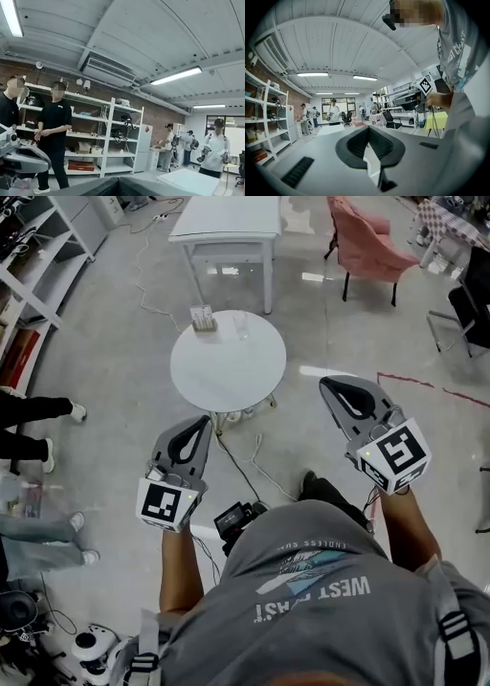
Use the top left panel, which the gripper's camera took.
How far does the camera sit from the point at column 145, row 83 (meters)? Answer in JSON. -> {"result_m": 3.352}
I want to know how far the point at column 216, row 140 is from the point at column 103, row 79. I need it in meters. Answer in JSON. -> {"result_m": 2.922}
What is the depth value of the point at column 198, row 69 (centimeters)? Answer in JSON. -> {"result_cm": 179.4}
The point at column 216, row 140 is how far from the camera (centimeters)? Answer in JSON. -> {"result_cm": 146.7}
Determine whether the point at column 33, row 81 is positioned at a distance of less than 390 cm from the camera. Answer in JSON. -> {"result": true}
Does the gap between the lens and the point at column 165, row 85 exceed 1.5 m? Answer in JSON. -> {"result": true}
